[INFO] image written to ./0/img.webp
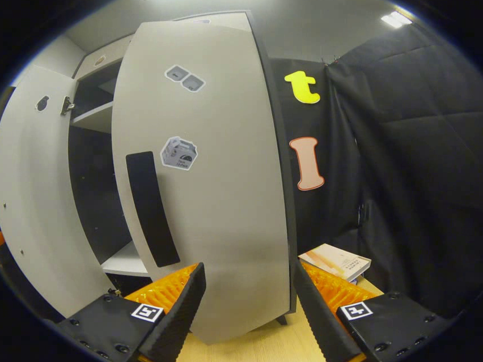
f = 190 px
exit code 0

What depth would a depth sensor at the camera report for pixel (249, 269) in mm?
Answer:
Looks like 291 mm.
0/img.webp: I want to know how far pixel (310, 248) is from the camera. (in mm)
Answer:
The camera is 906 mm from pixel (310, 248).
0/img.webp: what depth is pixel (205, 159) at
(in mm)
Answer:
It's about 256 mm away.
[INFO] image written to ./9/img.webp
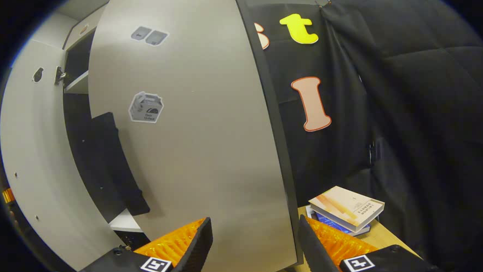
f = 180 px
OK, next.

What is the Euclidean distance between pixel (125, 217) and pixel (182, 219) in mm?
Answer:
Roughly 298 mm.
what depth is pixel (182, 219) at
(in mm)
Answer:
230 mm or so.
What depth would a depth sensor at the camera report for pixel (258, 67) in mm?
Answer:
It's roughly 235 mm from the lens.
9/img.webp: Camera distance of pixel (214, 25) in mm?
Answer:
Close to 214 mm.
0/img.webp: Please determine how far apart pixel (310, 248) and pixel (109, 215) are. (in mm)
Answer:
Estimated: 977 mm.
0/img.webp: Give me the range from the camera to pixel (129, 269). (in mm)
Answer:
Pixel (129, 269) sits about 334 mm away.
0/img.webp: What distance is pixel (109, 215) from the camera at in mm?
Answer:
450 mm.
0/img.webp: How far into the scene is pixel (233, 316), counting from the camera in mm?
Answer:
Depth: 281 mm.
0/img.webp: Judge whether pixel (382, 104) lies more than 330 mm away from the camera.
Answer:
yes
